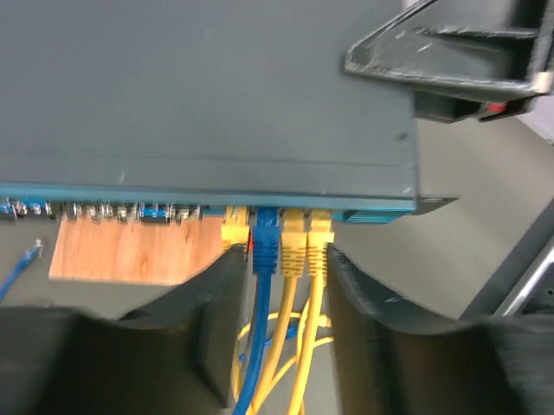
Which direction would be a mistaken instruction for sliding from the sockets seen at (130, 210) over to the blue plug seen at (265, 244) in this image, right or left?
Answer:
Left.
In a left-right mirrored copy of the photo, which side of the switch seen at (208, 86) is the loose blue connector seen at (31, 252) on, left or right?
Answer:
Right.
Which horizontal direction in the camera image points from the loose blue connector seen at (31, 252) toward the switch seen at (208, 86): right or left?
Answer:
Right.
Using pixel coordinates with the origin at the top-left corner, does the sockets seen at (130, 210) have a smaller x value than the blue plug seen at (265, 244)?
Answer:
Yes.
